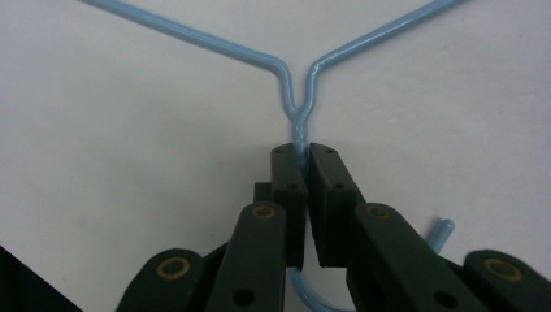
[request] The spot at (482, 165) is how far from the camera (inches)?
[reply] About 4.0 in.
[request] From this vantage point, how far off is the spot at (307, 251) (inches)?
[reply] About 4.1 in.
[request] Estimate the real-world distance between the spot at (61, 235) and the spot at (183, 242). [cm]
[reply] About 5.4 cm.
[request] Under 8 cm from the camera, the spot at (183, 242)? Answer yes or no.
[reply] No.
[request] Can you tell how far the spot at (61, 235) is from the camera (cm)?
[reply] About 11.8 cm.
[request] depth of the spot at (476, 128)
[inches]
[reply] About 4.0 in.
